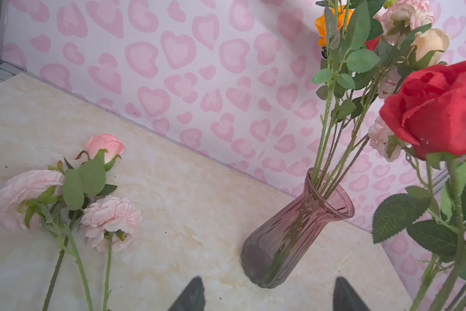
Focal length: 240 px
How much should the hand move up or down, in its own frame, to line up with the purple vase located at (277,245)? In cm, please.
down: 23.5 cm
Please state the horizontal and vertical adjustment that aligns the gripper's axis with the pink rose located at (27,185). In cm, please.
left: 27.9 cm / down: 7.2 cm
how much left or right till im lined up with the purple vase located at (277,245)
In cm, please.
right: 2.2 cm
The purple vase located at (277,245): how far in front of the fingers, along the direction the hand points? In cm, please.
~24.7 cm
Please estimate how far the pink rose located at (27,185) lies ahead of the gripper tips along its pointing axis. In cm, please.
~18.1 cm
